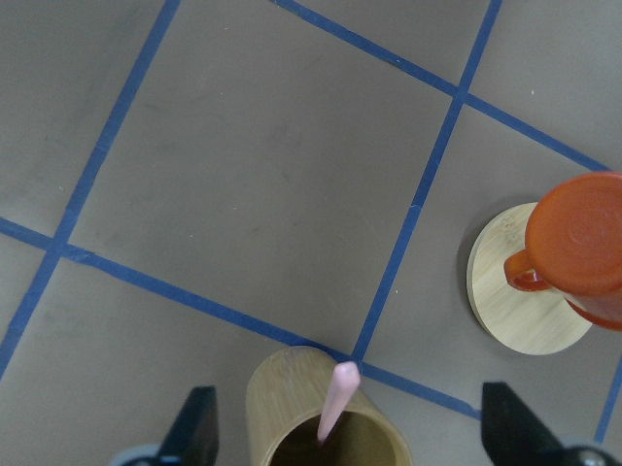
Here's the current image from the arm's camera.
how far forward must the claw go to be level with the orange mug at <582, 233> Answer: About 7.3 cm, forward only.
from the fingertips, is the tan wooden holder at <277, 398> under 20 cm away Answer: yes
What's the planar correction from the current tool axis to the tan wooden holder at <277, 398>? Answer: Move the gripper 3.3 cm left and 4.7 cm down.
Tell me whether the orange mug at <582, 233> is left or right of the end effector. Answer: Confirmed: right.
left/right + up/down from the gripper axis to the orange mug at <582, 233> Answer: Aligning the claw with the orange mug at <582, 233> in the end effector's frame takes 12.5 cm right and 5.2 cm up.
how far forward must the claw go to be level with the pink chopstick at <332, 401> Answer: 0.9 cm ahead.
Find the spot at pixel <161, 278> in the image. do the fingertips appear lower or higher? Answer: In the image, the fingertips appear lower than the spot at pixel <161, 278>.
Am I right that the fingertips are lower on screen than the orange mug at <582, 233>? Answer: Yes.
